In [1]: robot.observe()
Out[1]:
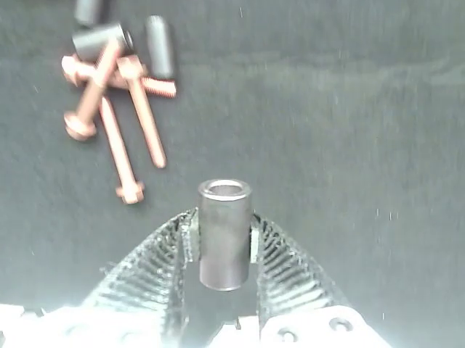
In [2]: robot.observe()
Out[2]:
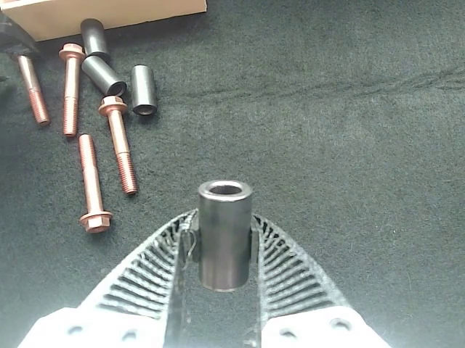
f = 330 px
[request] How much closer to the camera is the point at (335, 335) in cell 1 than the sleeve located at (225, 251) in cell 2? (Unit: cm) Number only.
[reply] 4.0
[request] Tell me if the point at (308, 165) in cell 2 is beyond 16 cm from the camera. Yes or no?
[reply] Yes
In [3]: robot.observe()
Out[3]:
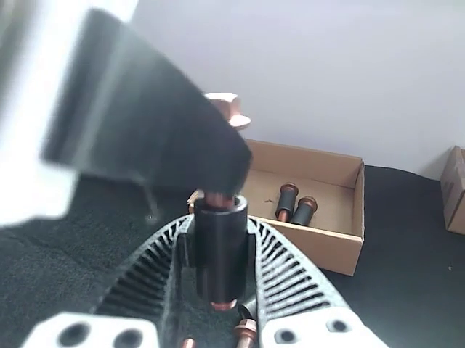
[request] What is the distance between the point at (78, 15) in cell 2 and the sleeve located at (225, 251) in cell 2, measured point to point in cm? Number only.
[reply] 24.4
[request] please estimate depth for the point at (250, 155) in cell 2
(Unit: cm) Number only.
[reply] 24.4
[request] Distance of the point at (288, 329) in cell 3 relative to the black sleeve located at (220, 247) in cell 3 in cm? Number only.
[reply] 4.4
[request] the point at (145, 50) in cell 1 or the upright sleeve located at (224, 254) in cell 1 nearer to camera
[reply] upright sleeve located at (224, 254) in cell 1
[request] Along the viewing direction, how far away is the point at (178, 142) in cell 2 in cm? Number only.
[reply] 25.3
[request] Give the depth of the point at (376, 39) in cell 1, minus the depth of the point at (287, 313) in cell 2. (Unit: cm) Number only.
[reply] 14.4
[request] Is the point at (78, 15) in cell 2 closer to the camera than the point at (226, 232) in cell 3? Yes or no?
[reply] No
